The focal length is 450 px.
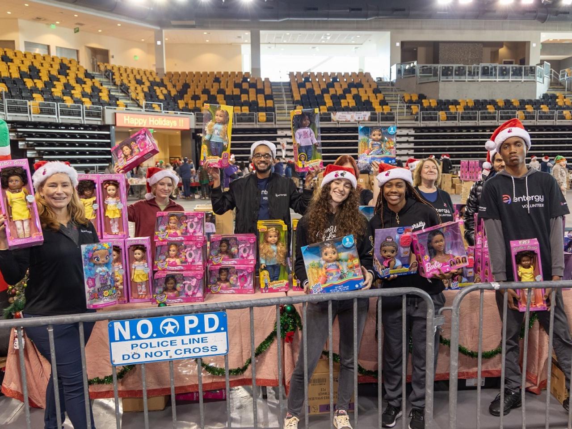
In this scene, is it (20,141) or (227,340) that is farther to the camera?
(20,141)

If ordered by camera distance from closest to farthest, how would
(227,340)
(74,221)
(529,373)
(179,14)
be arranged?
(227,340) < (74,221) < (529,373) < (179,14)

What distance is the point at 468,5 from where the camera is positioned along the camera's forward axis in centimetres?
2109

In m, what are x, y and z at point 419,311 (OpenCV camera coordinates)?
(0.75, 0.55, 2.53)

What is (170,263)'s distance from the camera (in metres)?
2.80

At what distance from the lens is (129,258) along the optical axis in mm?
2818

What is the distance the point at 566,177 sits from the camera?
44.7 ft

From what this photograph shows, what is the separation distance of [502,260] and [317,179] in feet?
4.57

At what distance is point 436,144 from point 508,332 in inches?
710

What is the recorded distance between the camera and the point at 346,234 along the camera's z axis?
8.09 feet

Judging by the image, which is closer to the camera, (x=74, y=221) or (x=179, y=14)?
(x=74, y=221)

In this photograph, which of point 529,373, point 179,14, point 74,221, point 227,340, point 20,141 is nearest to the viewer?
point 227,340

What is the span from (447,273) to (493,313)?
851mm

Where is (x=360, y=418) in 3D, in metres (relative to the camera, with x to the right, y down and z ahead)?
(0.46, 1.24, 2.73)

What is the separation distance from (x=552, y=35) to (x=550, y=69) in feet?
5.89

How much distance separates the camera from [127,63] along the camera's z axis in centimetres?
2419

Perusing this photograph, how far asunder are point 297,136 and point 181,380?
189 centimetres

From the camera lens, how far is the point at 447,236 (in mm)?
2381

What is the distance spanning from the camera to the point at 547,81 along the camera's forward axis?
73.4 ft

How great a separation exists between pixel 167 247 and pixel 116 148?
99cm

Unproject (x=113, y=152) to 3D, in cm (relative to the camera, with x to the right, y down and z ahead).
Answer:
(-128, -46, 334)

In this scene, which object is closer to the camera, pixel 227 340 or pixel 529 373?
pixel 227 340

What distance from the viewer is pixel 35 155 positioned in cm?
1273
